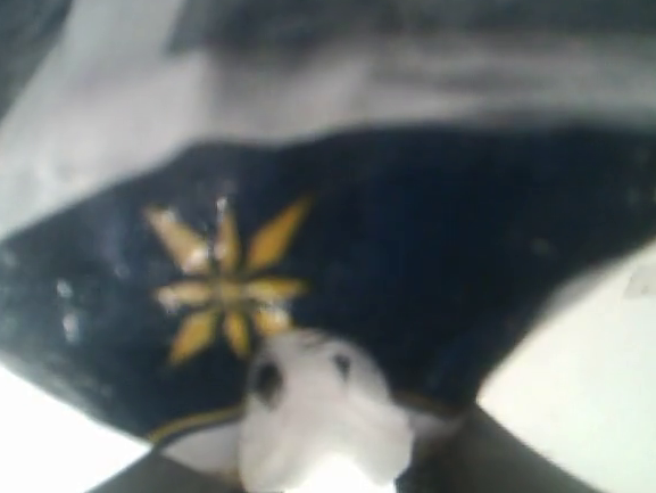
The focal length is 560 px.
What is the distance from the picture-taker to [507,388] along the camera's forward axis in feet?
1.350

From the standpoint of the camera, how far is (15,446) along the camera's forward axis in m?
0.518

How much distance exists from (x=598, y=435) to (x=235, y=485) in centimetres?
38.8

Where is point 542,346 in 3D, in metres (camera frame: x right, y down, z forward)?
(0.154, 0.071, 0.409)

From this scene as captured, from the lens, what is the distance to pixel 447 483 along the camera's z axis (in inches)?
2.61

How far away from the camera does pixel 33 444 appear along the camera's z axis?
51.2 cm

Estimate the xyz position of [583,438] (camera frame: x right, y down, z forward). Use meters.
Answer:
(0.173, 0.129, 0.390)

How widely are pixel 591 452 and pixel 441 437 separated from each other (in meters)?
0.367

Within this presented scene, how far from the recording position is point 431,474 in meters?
0.069

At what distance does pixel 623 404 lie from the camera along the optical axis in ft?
1.269

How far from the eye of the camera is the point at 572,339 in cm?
40.4

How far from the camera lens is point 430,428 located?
0.259 ft

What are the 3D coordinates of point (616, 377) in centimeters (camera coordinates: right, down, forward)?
(19.8, 8.9, 39.2)

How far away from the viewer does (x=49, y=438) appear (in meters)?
0.509
